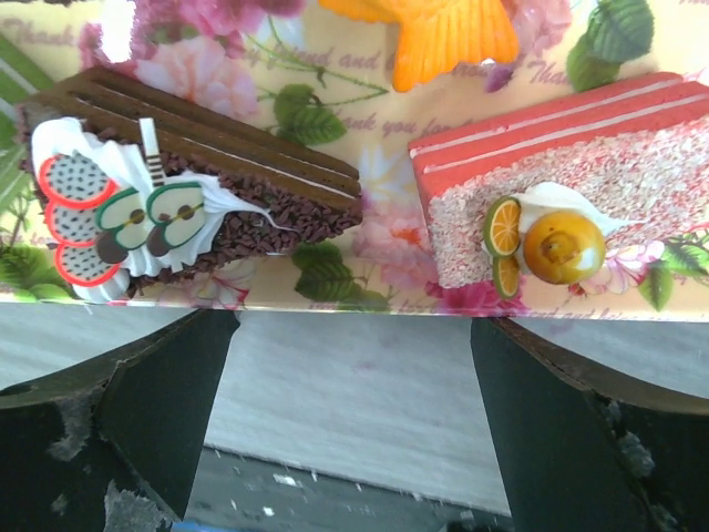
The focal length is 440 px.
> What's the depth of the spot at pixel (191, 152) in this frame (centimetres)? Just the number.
9.4
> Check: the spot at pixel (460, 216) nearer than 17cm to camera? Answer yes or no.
yes
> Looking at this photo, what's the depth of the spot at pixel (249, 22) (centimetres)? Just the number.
10.2
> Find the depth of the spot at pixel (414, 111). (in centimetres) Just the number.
11.3
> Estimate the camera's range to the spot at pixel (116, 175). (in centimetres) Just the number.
8.9
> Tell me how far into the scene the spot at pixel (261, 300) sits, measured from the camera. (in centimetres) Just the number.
12.5
